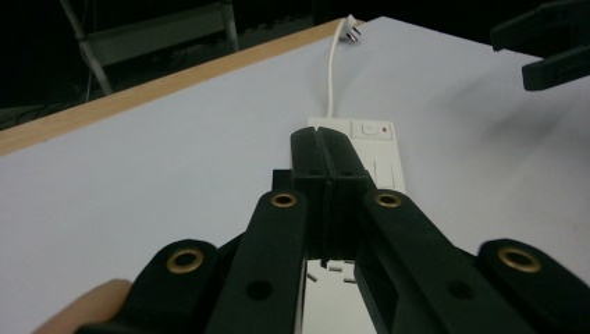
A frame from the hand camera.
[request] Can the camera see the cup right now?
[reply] Nope
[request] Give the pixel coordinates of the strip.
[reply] [379, 148]
